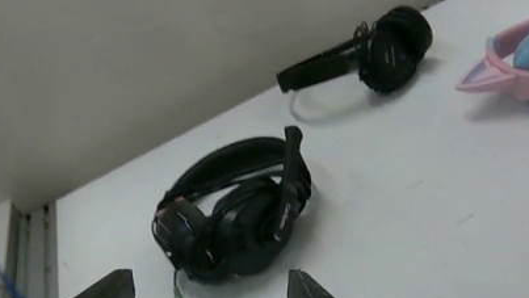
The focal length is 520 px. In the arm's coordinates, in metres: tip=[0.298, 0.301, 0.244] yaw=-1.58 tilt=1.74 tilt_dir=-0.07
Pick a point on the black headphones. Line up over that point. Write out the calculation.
Black headphones: at (235, 240)
Where the gripper would land: below the image
Error right in the image ≈ -0.052 m
Error up in the image ≈ 0.219 m
Image right, in the arm's axes = (cos(yaw), sin(yaw)) = (cos(-1.58), sin(-1.58)) = (-0.009, -1.000)
Image up, in the arm's axes = (-sin(yaw), cos(yaw)) = (1.000, -0.009)
Move = error right × image right + error up × image up = -0.052 × (-0.009, -1.000) + 0.219 × (1.000, -0.009) = (0.219, 0.050) m
New position = tip + move = (0.298, 0.301) + (0.219, 0.050) = (0.517, 0.351) m
Length of the move = √(0.219² + 0.050²) = 0.225 m
Lined up before the move (within 0.02 m)? 0.225 ≥ 0.02, so no
